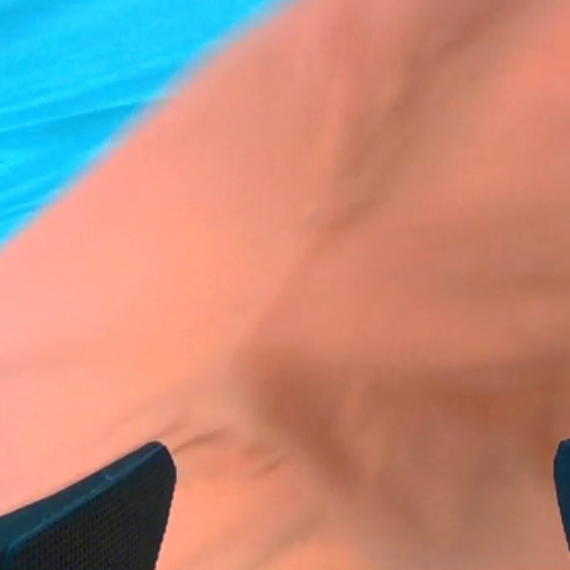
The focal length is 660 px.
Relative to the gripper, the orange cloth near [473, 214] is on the right.
